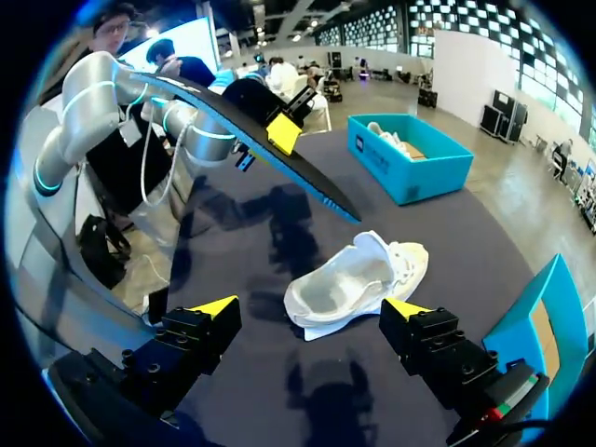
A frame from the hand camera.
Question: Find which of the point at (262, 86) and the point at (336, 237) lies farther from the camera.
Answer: the point at (336, 237)

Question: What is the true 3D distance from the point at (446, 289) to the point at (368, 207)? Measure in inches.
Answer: 11.4 inches

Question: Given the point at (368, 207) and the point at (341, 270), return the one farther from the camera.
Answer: the point at (368, 207)

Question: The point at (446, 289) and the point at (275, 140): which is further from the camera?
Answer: the point at (446, 289)

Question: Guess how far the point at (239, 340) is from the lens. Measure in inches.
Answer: 12.2 inches

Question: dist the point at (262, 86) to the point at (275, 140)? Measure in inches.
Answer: 4.7 inches

